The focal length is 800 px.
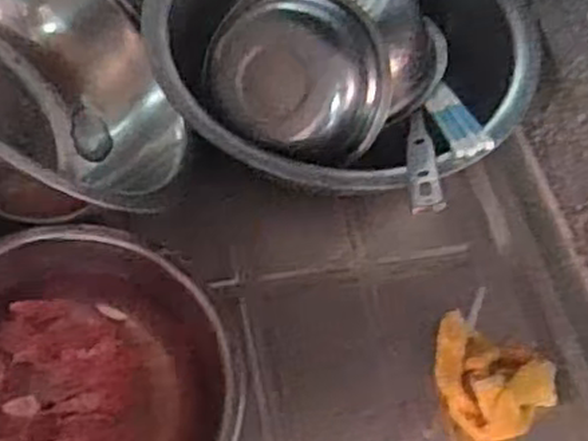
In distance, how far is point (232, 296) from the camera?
0.650 m

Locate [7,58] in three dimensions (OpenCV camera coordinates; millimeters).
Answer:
(-267, -151, 721)

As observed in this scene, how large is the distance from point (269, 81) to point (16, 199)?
0.707 feet

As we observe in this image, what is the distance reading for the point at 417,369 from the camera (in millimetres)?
642

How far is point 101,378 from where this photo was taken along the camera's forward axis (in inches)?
23.18

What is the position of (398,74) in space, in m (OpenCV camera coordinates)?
(0.086, -0.123, 0.663)

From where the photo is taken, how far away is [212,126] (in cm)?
63.6

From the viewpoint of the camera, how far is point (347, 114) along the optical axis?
63.3cm

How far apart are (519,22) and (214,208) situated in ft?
1.047

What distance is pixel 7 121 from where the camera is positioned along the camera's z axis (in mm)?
683

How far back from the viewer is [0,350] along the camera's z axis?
0.591 metres

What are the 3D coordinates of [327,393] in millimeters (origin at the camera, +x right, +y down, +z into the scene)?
(24, 132, 628)

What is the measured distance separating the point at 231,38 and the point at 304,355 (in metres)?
0.264

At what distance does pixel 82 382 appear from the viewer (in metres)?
0.585

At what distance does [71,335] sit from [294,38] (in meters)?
0.286

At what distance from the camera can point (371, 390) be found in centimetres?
63.1

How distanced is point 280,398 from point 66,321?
0.175 metres
